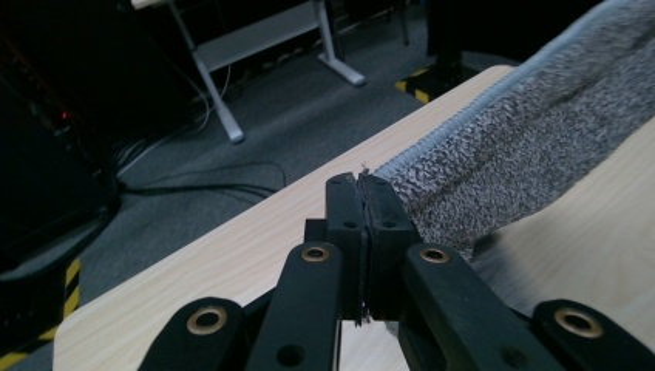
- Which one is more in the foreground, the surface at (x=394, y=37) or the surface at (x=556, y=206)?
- the surface at (x=556, y=206)
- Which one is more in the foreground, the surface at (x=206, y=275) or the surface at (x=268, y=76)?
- the surface at (x=206, y=275)
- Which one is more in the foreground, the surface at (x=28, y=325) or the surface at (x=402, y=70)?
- the surface at (x=28, y=325)
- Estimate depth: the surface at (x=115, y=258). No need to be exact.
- 140cm
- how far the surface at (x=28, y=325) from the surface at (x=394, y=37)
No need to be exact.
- 246cm
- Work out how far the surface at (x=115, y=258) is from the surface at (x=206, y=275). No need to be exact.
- 124cm
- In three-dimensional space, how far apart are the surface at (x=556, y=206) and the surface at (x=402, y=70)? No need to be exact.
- 177cm
